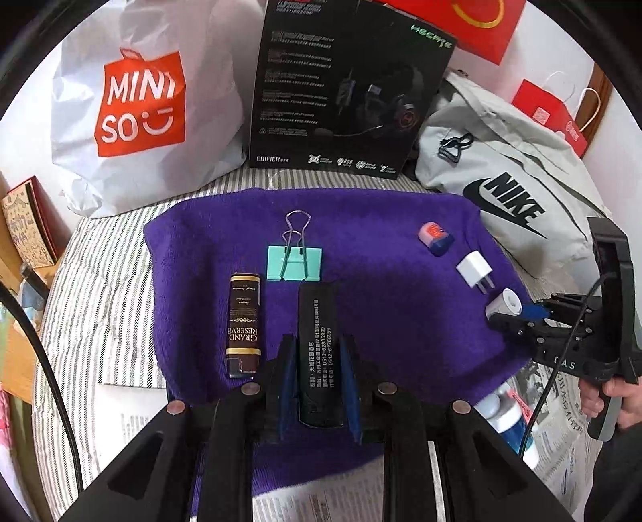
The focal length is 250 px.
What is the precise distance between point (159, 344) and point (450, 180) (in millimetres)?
371

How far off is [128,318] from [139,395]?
0.064m

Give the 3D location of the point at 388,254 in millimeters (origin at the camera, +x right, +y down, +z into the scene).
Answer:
(68, -23, 230)

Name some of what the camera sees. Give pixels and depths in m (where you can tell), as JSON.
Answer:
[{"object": "Miniso bag", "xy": [140, 117], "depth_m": 0.120}, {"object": "small bottle", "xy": [510, 421]}, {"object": "purple towel", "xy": [381, 289], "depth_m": 0.206}, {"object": "teal binder clip", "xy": [295, 263], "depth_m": 0.189}, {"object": "grey Nike bag", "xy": [505, 172], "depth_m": 0.235}, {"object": "long black box", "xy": [318, 341], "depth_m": 0.118}]

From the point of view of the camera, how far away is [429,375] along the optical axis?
168mm

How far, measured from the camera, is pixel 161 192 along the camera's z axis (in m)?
0.205

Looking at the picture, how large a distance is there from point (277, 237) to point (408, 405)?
0.178 meters

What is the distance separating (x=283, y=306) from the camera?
0.180 m

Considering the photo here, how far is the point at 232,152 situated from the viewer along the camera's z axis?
24.8 centimetres

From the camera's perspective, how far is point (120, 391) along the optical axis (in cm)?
12.0

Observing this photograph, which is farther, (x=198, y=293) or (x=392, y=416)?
(x=198, y=293)

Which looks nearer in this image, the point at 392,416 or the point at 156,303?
the point at 392,416

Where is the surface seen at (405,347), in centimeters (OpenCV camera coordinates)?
(6.8, 5.4, 17.8)

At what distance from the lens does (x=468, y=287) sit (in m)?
0.229

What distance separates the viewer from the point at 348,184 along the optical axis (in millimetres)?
298

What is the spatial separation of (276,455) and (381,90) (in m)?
0.345

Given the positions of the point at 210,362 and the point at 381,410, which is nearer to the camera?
the point at 381,410

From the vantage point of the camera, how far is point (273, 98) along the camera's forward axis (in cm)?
20.7
